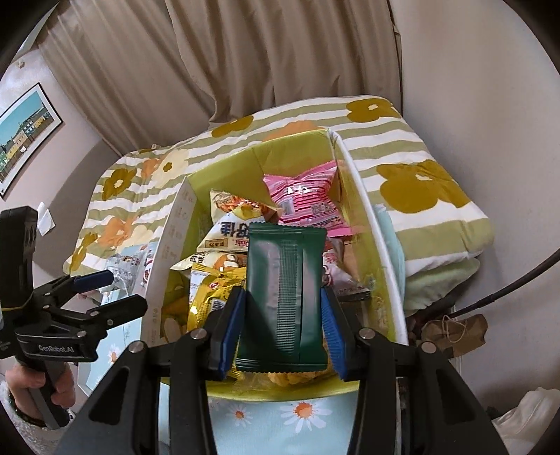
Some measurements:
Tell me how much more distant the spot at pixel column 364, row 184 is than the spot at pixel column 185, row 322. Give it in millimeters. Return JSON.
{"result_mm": 297}

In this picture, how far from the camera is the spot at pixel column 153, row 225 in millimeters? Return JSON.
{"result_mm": 828}

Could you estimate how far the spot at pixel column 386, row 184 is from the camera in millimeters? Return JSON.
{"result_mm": 518}

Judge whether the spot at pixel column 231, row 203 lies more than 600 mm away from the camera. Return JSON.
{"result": false}

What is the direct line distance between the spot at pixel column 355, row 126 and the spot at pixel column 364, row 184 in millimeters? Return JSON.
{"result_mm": 393}

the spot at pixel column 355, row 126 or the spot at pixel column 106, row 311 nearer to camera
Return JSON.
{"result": "spot at pixel column 106, row 311"}

